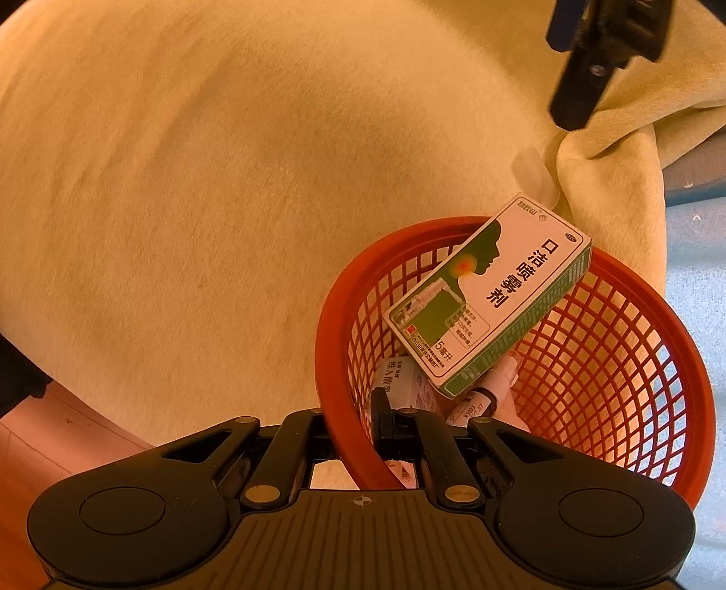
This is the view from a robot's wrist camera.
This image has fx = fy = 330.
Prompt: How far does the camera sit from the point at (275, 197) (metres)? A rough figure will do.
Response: 0.25 metres.

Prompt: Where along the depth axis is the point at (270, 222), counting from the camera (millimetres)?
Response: 247 millimetres.

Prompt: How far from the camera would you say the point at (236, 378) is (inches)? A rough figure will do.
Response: 9 inches.

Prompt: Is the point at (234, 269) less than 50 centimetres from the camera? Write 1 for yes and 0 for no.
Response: 1

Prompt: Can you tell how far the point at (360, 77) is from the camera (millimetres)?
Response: 297 millimetres.

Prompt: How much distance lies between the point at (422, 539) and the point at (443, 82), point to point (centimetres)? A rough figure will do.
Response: 45 centimetres.

